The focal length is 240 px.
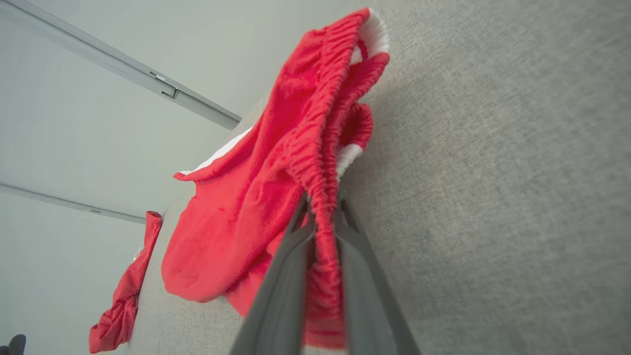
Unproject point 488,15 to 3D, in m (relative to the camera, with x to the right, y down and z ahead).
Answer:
(0.088, -0.082, 0.119)

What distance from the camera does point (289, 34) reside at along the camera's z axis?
1.754 feet

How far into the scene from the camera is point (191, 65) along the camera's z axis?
587 mm

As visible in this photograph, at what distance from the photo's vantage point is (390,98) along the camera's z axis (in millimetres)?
145

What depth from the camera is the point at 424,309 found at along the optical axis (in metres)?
0.096

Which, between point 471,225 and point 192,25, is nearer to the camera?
point 471,225

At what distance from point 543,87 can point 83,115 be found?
3.166ft

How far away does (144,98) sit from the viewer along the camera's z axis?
25.59 inches

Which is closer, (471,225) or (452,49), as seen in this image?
(471,225)

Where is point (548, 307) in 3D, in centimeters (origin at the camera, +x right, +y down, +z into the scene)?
(7.3, 4.1, 7.3)

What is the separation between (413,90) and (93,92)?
822 mm

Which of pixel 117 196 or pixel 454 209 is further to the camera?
pixel 117 196

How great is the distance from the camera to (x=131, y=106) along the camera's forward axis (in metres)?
0.666

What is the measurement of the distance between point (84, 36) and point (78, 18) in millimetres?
41

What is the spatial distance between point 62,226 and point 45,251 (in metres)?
0.115

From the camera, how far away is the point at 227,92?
0.660 m

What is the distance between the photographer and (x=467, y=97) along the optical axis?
0.365ft
